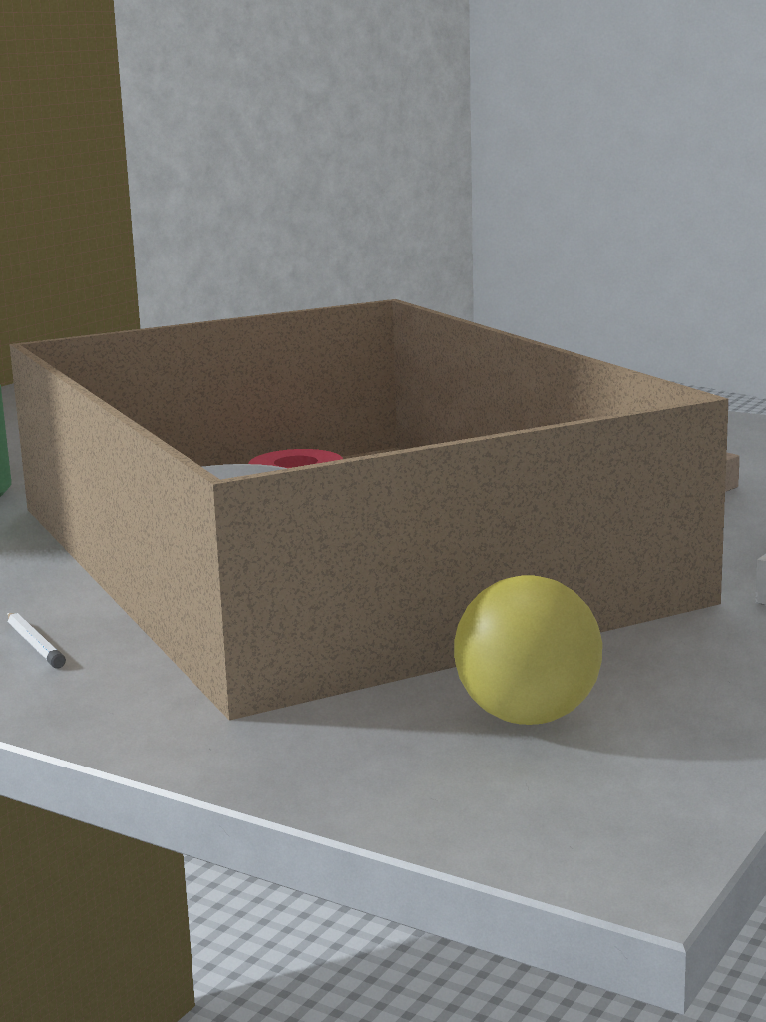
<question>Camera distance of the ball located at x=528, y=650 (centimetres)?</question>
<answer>Depth: 68.3 cm.</answer>
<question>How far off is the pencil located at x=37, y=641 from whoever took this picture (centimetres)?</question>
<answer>I'd estimate 82.2 cm.</answer>
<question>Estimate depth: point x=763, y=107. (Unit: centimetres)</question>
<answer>The depth is 458.1 cm.</answer>
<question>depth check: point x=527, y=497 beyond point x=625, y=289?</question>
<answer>no</answer>
